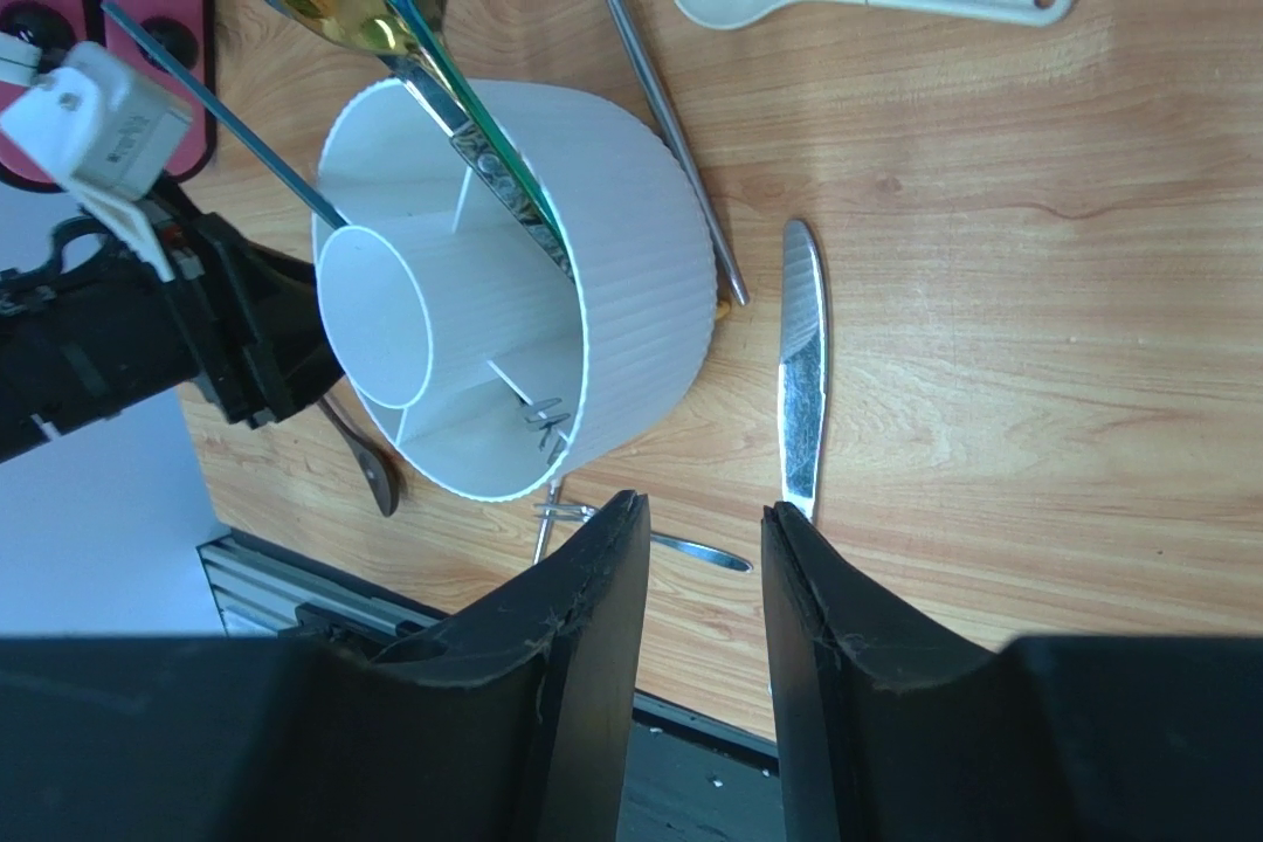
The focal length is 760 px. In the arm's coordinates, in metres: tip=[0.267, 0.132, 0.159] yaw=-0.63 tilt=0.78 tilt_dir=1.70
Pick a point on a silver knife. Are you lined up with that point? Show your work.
Silver knife: pixel (806, 302)
Going straight down, the gripper lands at: (947, 347)
Error right in the picture: about -0.053 m
Error up in the picture: about 0.011 m
Picture right, in the arm's axes = (cos(yaw), sin(yaw)) = (cos(-0.63), sin(-0.63)) = (0.808, -0.589)
Picture up, in the arm's axes = (-sin(yaw), cos(yaw)) = (0.589, 0.808)
Move = error right * picture right + error up * picture up = -0.053 * (0.808, -0.589) + 0.011 * (0.589, 0.808) = (-0.036, 0.040) m
New position = tip + move = (0.267, 0.132) + (-0.036, 0.040) = (0.231, 0.172) m
Length of the move = sqrt((-0.036)^2 + 0.040^2) = 0.054 m
Lined up (within 0.02 m)? 0.054 >= 0.02, so no
